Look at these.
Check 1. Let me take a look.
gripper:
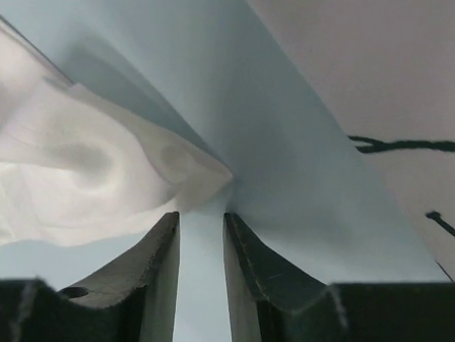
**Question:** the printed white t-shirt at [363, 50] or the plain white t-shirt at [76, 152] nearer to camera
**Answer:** the printed white t-shirt

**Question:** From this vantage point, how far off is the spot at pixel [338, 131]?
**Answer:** 11.3 centimeters

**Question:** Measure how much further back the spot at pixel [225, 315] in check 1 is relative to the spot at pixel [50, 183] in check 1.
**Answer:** 5.1 centimeters

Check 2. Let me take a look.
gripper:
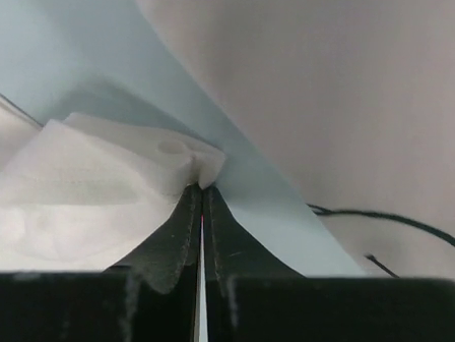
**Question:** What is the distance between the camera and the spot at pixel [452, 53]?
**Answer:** 7.6 centimeters

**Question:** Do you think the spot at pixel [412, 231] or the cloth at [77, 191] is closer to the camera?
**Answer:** the spot at pixel [412, 231]

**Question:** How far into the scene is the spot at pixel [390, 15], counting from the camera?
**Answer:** 7.7 centimeters

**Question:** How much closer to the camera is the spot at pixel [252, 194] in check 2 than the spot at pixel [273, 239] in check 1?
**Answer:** 2.6 centimeters

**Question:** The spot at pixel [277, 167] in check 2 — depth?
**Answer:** 11.7 centimeters

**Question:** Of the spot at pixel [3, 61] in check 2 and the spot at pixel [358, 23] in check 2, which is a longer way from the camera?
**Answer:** the spot at pixel [3, 61] in check 2

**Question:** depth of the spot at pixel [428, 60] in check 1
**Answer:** 7.6 centimeters

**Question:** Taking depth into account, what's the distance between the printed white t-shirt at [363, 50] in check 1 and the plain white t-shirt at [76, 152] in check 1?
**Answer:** 11.5 centimeters

